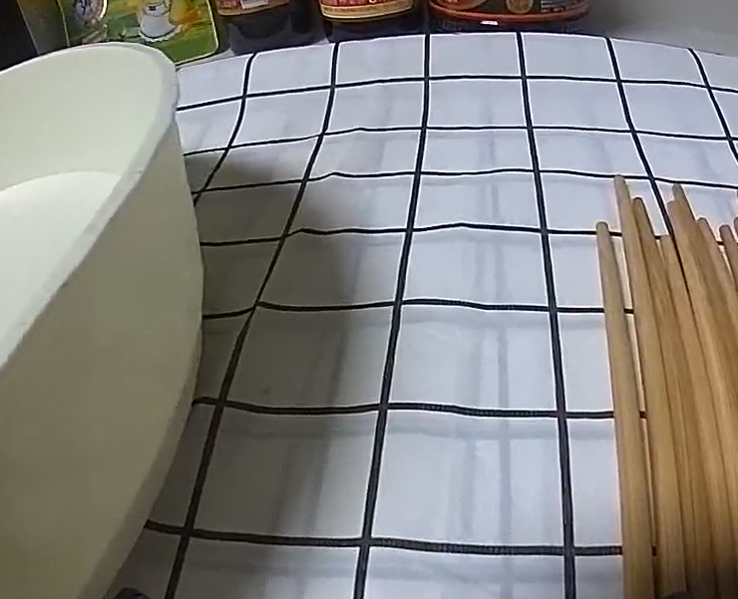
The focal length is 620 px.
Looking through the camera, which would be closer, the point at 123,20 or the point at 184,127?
the point at 184,127

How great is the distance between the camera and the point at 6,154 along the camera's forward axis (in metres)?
0.248

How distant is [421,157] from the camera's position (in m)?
0.250

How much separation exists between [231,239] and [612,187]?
145 mm

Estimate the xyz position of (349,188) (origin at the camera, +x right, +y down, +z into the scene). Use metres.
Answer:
(-0.008, -0.044, 0.239)

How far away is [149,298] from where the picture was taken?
0.119m

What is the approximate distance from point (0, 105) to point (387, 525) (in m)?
0.247

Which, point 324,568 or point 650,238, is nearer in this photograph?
point 324,568

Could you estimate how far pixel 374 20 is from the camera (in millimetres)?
353

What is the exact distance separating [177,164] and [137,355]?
0.048 m

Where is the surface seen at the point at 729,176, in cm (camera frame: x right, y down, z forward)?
(14.8, -5.8, 22.2)

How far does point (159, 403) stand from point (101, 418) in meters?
0.024

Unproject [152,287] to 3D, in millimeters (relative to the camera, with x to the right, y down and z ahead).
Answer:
(-44, -4, 120)

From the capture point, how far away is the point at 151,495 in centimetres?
13.2

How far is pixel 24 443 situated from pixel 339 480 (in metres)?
0.081

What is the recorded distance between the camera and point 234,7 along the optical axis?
1.188 ft

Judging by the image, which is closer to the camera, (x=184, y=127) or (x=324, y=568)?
(x=324, y=568)

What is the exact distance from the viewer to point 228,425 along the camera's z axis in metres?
0.162

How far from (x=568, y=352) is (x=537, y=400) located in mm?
20

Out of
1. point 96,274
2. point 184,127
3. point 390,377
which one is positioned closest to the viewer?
point 96,274

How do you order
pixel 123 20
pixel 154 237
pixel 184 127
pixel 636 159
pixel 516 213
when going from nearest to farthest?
pixel 154 237
pixel 516 213
pixel 636 159
pixel 184 127
pixel 123 20

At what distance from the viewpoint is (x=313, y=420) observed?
0.522 feet

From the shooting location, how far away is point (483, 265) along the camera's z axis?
7.71 inches
